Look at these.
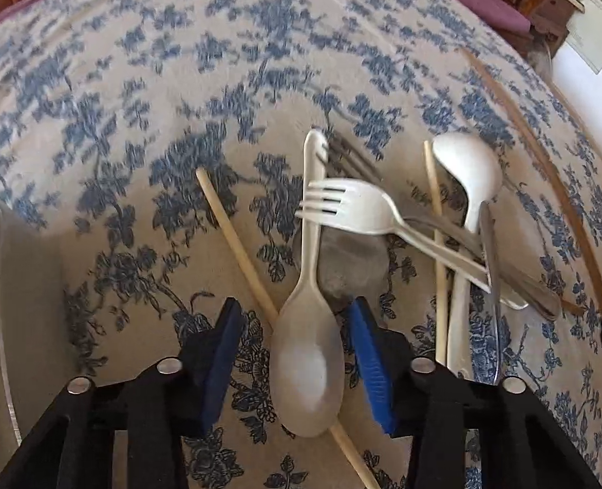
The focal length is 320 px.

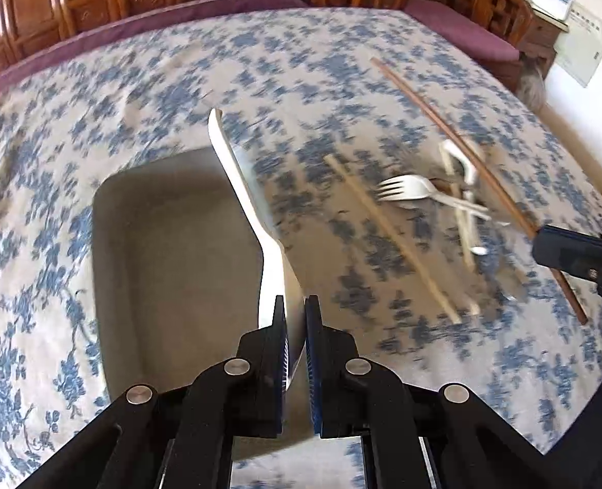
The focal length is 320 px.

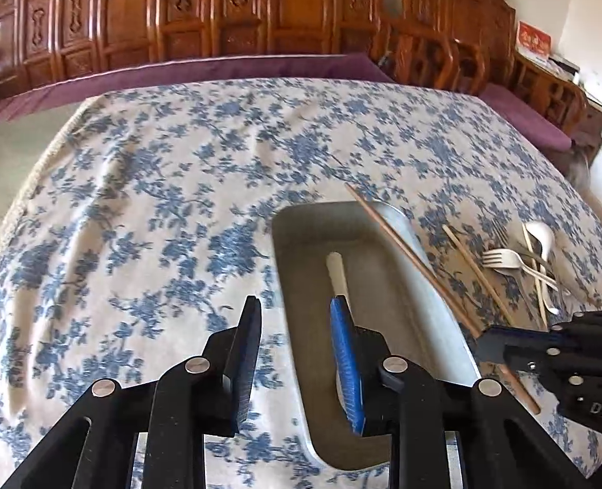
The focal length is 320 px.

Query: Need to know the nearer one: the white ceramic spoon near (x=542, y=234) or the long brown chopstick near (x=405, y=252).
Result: The long brown chopstick
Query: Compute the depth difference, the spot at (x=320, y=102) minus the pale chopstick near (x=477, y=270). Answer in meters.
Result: 0.231m
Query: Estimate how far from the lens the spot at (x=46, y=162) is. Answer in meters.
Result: 0.364m
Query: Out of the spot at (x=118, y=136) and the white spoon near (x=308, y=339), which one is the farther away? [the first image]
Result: The spot at (x=118, y=136)
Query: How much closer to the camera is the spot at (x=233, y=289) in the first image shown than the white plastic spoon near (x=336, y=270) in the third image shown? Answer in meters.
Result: 0.149m
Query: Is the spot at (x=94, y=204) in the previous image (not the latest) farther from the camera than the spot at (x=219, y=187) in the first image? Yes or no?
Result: Yes
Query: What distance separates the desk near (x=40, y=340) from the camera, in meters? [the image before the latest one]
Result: 0.186m
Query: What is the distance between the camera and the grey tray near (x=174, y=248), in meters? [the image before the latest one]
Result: 0.238m
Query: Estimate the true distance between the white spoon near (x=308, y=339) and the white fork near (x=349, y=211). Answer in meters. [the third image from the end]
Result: 0.058m
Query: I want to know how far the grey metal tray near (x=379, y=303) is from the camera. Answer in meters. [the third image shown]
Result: 0.273m
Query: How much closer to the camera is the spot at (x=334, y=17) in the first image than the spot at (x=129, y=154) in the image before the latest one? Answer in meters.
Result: 0.043m
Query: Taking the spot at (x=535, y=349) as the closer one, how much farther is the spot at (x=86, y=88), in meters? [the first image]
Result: 0.032m
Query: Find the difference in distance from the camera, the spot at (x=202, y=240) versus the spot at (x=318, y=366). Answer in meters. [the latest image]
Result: 0.071m
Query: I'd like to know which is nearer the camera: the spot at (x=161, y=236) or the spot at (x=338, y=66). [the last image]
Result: The spot at (x=161, y=236)
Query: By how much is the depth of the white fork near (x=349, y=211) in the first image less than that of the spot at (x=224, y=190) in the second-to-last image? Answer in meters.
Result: 0.126m
